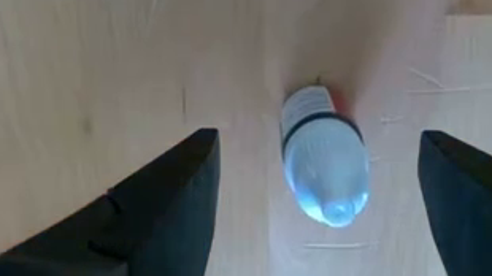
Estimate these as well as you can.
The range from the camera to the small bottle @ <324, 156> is 10.4 centimetres.
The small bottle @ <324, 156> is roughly 1.8 centimetres across.
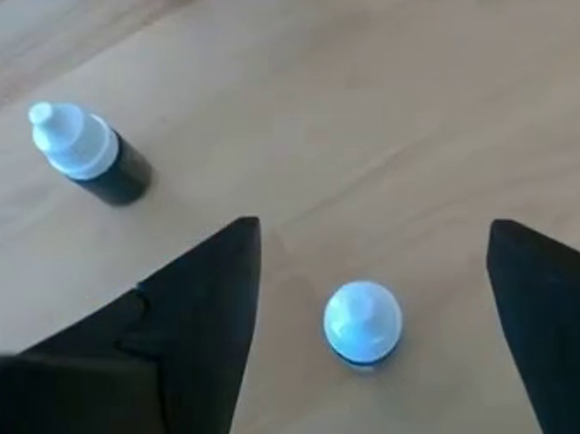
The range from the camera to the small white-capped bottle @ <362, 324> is 14.1 centimetres.
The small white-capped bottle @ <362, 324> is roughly 2.1 centimetres across.
